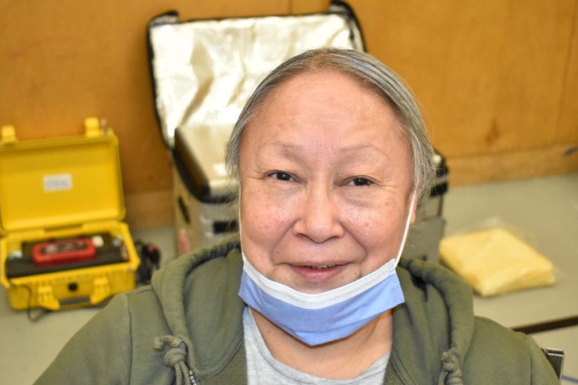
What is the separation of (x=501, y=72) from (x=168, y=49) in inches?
56.6

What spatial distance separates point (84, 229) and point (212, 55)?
0.75 m

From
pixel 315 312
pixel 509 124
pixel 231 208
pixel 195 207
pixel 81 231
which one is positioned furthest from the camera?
pixel 509 124

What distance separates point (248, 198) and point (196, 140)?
46.1 inches

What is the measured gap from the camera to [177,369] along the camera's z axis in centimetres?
113

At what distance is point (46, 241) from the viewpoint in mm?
2467

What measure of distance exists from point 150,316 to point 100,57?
5.35 feet

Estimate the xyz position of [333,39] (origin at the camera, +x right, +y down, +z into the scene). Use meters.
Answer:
(0.16, -0.55, 2.65)

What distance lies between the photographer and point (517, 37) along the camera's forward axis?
3100 millimetres

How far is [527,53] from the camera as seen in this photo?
10.3ft

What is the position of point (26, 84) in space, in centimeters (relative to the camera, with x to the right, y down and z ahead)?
(-91, -37, 256)

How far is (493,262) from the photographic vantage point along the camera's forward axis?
8.22 feet

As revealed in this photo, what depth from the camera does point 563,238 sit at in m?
2.82

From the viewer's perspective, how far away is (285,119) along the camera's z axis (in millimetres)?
1134

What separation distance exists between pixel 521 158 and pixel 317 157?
242cm

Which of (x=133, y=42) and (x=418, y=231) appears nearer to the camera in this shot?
(x=418, y=231)

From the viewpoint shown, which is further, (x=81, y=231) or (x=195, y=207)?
(x=81, y=231)

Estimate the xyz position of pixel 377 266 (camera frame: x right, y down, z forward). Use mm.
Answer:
(140, 117, 1166)

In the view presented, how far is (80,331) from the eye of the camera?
1183 millimetres

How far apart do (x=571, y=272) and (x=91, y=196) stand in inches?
67.1

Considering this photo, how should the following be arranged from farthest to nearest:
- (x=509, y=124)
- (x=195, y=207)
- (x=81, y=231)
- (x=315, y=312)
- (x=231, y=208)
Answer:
(x=509, y=124) → (x=81, y=231) → (x=195, y=207) → (x=231, y=208) → (x=315, y=312)

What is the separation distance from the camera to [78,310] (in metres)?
2.35

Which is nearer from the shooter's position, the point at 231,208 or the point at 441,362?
the point at 441,362
